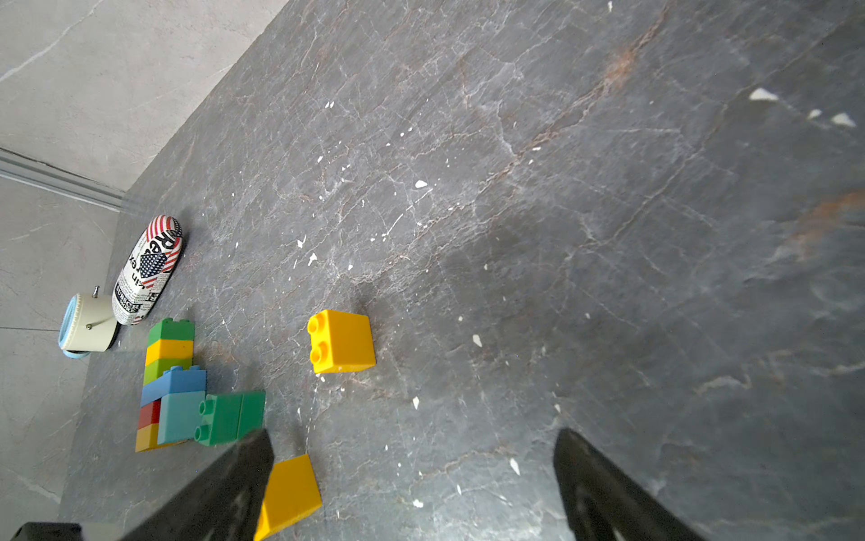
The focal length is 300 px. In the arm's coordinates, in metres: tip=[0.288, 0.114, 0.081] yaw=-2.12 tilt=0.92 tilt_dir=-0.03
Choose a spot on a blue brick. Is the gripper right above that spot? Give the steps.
Blue brick: at (178, 380)
Spot straight below the gripper: (495, 417)
Error right in the image ~ -0.297 m
Error up in the image ~ 0.009 m
Image right, in the arm's axes = (cos(yaw), sin(yaw)) = (cos(-2.12), sin(-2.12)) = (-0.522, -0.853)
Image up, in the arm's axes = (-sin(yaw), cos(yaw)) = (0.853, -0.522)
Move = error right * image right + error up * image up = -0.297 * (-0.522, -0.853) + 0.009 * (0.853, -0.522) = (0.163, 0.249) m
Goal = tip + move = (0.288, 0.114) + (0.163, 0.249) = (0.451, 0.363) m
Distance to move = sqrt(0.163**2 + 0.249**2) = 0.298 m
Lined up (within 0.02 m)? 0.298 >= 0.02, so no
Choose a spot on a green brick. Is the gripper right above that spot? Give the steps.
Green brick: at (169, 329)
Spot straight below the gripper: (495, 417)
Error right in the image ~ -0.342 m
Error up in the image ~ 0.055 m
Image right, in the arm's axes = (cos(yaw), sin(yaw)) = (cos(-2.12), sin(-2.12)) = (-0.522, -0.853)
Image up, in the arm's axes = (-sin(yaw), cos(yaw)) = (0.853, -0.522)
Move = error right * image right + error up * image up = -0.342 * (-0.522, -0.853) + 0.055 * (0.853, -0.522) = (0.225, 0.263) m
Goal = tip + move = (0.288, 0.114) + (0.225, 0.263) = (0.513, 0.377) m
Distance to move = sqrt(0.225**2 + 0.263**2) = 0.346 m
Lined up (within 0.02 m)? 0.346 >= 0.02, so no
